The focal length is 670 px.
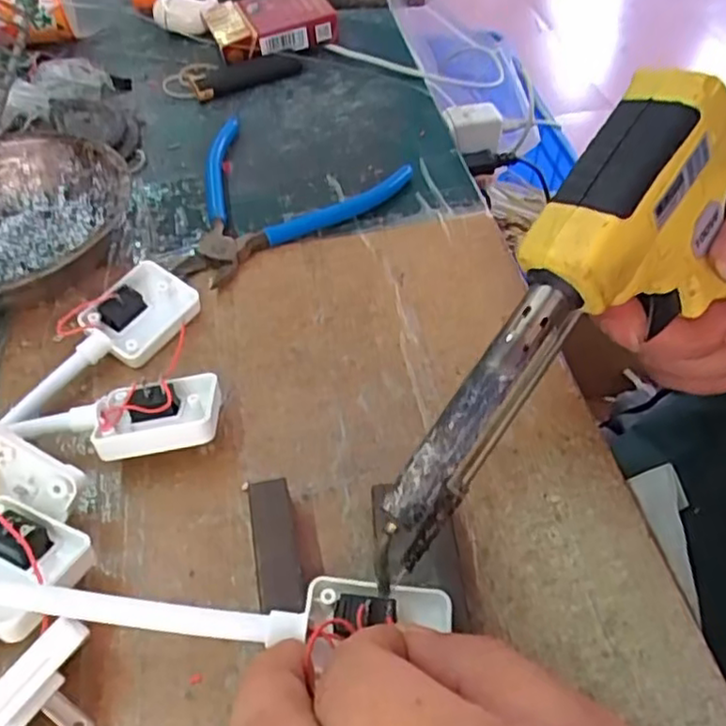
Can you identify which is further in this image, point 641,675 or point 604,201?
point 641,675

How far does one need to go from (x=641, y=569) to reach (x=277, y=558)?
0.135 metres

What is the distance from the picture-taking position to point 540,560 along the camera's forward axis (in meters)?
0.254

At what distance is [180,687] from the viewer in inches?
9.03

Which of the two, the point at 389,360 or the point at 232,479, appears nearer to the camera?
the point at 232,479

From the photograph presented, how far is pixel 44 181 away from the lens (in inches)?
15.10

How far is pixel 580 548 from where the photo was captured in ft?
0.838

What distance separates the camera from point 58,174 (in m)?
0.380

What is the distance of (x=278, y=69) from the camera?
0.482 metres

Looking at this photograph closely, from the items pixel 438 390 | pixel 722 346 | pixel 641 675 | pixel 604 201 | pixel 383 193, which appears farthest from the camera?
pixel 383 193

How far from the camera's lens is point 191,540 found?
0.860 ft

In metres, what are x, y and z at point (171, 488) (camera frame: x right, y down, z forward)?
(-0.078, 0.051, 0.277)

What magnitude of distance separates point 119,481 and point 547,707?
18.9cm

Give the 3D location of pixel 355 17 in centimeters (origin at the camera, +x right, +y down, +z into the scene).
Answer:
(-0.6, -28.4, 53.6)

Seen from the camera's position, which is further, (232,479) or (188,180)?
(188,180)

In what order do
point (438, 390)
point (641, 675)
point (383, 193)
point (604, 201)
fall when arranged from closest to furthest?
point (604, 201) → point (641, 675) → point (438, 390) → point (383, 193)

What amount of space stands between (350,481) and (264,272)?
134 mm

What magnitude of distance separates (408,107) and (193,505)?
311mm

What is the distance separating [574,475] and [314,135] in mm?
285

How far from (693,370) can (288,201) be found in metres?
0.241

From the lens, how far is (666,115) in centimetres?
19.8

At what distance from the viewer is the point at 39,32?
0.500m

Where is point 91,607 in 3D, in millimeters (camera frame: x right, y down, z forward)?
(-83, 74, 209)
